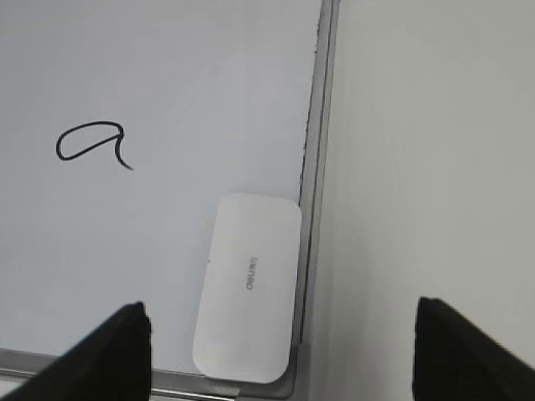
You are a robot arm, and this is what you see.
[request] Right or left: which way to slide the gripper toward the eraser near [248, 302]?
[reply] left
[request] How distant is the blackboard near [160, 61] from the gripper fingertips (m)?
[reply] 0.39
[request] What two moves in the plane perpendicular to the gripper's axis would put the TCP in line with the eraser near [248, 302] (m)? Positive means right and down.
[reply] -0.02, 0.11
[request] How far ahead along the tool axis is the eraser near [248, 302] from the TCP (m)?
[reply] 0.18
